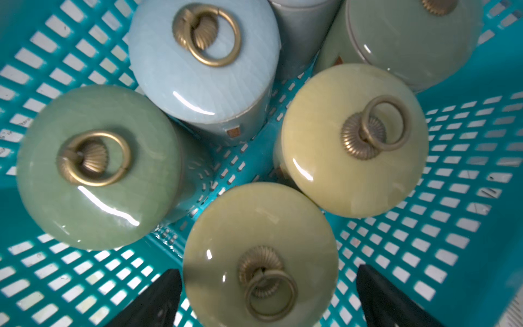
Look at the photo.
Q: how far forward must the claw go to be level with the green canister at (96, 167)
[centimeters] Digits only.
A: 1.0
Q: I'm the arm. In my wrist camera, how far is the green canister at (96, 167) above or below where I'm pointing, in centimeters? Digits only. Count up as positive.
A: 5.1
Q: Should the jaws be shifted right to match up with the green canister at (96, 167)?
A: no
